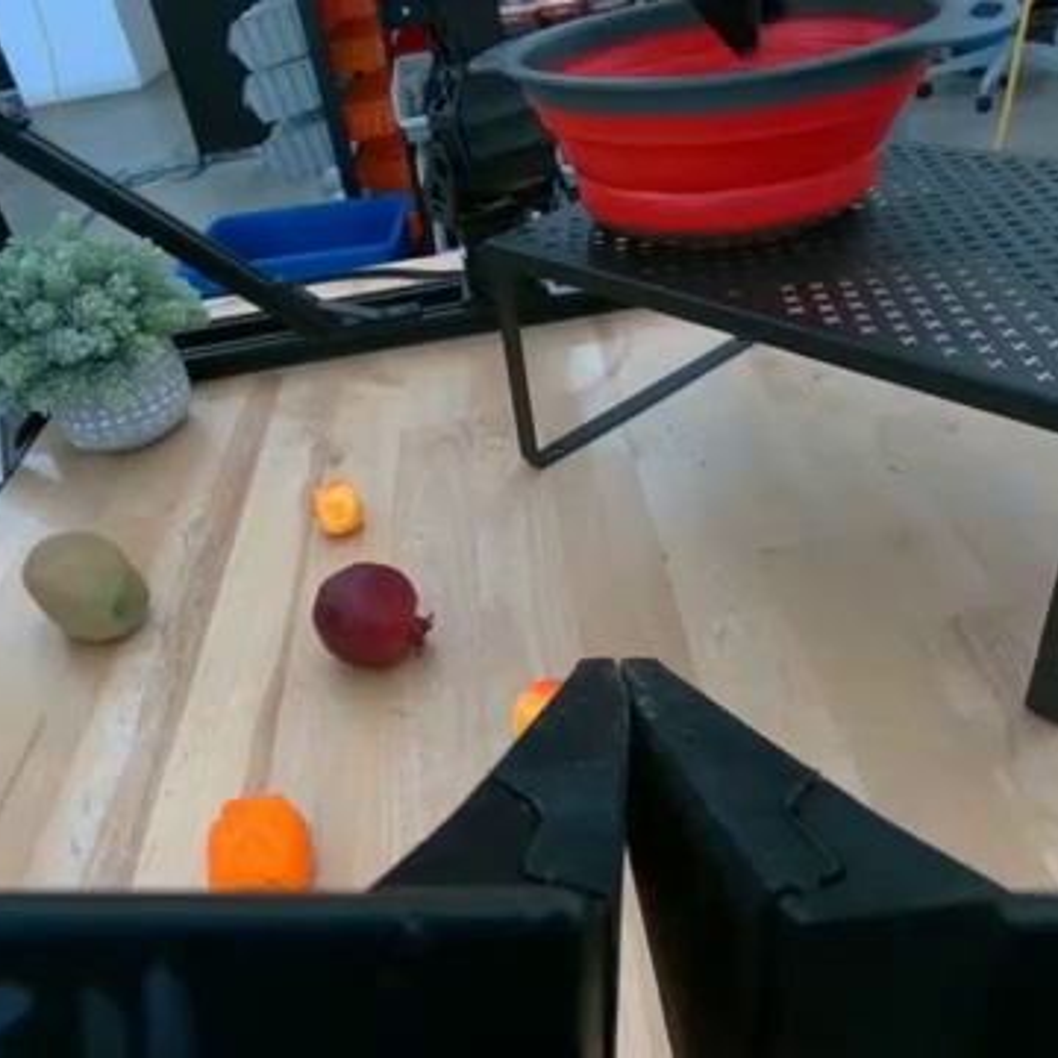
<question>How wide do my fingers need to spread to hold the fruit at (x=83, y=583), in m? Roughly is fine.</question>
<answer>0.07 metres</answer>
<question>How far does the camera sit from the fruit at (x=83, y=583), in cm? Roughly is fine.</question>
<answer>47 centimetres</answer>
